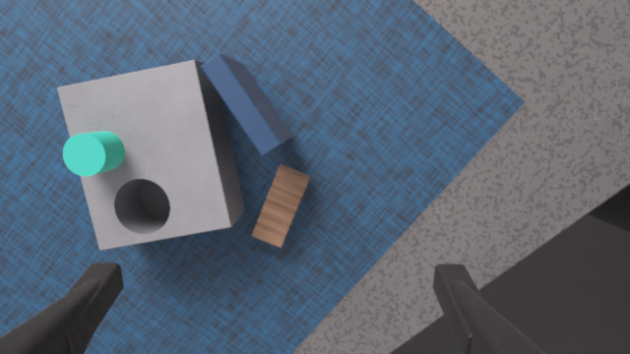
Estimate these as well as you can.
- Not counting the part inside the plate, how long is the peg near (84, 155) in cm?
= 3
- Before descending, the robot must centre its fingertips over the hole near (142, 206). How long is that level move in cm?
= 11
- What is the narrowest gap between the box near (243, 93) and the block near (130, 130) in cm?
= 1
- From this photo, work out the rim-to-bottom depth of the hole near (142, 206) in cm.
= 4
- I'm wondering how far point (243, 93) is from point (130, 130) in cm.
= 9
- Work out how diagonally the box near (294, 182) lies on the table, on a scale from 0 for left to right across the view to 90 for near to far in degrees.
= 68
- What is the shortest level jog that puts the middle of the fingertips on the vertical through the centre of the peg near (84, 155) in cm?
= 13
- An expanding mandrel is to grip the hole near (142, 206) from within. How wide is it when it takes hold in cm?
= 4
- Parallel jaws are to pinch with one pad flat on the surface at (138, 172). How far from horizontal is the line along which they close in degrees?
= 90
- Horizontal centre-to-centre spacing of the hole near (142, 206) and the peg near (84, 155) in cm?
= 4
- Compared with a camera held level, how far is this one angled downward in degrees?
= 81
